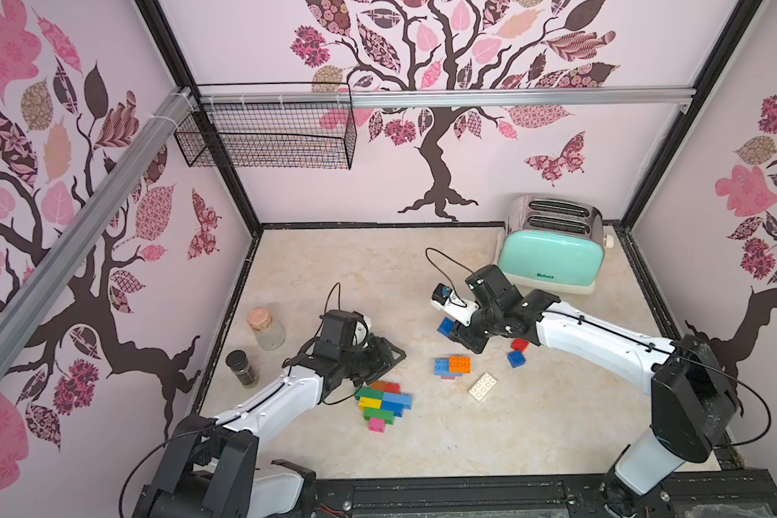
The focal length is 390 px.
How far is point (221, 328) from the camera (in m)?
1.060
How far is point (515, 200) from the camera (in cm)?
108.9
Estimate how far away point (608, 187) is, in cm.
122.1
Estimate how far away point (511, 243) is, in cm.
98.5
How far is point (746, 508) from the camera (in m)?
0.747
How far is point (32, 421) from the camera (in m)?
0.564
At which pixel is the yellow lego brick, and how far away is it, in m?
(364, 403), 0.853 m
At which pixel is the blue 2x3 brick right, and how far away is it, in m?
(397, 409), 0.866 m
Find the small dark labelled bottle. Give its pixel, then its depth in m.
(236, 360), 0.838 m
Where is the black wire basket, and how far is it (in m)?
(227, 127), 0.967 m
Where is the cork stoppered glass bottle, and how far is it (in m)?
(269, 332), 0.917 m
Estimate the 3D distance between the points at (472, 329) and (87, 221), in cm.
67.0
